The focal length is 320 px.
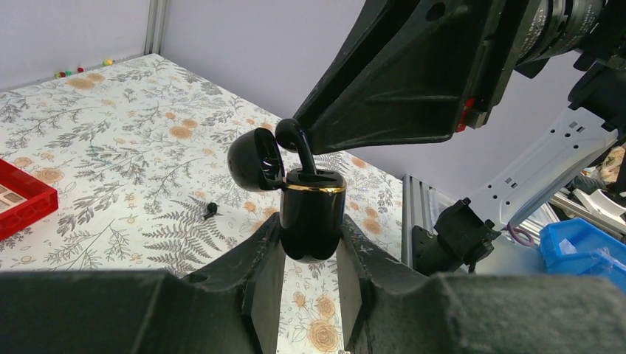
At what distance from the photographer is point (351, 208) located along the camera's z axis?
2.072 feet

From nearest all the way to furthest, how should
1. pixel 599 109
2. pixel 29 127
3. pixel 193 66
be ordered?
pixel 599 109
pixel 29 127
pixel 193 66

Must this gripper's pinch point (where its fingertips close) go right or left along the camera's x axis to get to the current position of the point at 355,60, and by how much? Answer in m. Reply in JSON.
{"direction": "right", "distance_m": 0.022}

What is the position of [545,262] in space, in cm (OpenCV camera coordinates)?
(57.3, 20.4, 78.0)

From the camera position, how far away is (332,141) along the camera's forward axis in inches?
5.94

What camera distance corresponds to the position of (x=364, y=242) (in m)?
0.10

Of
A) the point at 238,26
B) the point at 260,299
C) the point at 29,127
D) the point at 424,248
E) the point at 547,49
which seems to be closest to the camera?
the point at 260,299

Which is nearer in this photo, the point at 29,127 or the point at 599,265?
the point at 29,127

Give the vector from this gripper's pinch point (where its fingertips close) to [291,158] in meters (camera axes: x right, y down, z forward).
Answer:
(-0.046, -0.064, 0.526)

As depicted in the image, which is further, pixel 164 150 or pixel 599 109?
pixel 164 150

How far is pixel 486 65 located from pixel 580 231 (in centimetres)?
88.1

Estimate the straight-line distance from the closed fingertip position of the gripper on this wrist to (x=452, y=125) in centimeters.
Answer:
8.8

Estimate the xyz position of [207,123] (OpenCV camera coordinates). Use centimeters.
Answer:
(-22.0, -11.7, 65.2)

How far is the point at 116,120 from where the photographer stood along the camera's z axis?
54.6 centimetres

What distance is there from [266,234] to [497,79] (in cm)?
13.3

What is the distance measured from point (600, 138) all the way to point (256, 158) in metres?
0.49

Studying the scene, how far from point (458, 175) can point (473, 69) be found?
72.8 centimetres

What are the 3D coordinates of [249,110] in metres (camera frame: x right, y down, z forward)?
(-0.157, -0.169, 0.763)

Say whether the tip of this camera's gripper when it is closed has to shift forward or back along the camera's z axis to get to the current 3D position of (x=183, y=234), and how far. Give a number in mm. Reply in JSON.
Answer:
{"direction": "forward", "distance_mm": 281}

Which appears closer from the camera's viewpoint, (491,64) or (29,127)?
(491,64)

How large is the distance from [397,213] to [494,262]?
0.24 m

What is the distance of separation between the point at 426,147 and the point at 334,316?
520 mm

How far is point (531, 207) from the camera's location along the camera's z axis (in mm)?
783

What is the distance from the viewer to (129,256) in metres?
0.38

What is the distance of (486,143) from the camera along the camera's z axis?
29.79 inches

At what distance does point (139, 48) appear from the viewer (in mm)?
775

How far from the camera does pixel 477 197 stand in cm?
48.8
